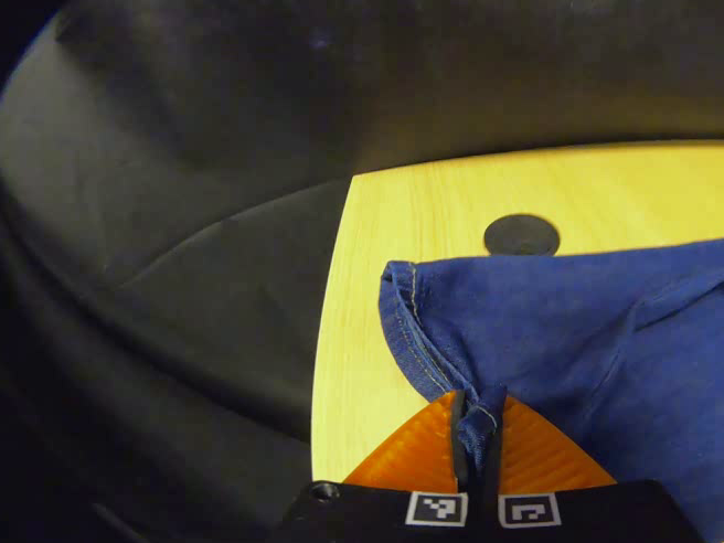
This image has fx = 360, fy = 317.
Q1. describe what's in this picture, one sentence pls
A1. A gripper with orange fingers and black-and-white markers is holding the hem of a blue denim-like garment on a pale wooden table, with dark material around it.

Q2. How far back from the lens is point column 454, row 457?
A2. 3.6 inches

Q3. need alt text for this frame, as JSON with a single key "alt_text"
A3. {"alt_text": "Gripper with orange fingers pinching the stitched edge of a blue garment on a light wood table"}

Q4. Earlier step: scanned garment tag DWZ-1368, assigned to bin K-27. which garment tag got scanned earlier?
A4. The scanned garment tag was DWZ-1368.

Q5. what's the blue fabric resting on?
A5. The blue fabric is lying on a light wood tabletop.

Q6. I'm trying to figure out if the dark blue denim jeans near column 684, row 347 or point column 249, row 89 is closer to the camera. Which?
A6. The dark blue denim jeans near column 684, row 347

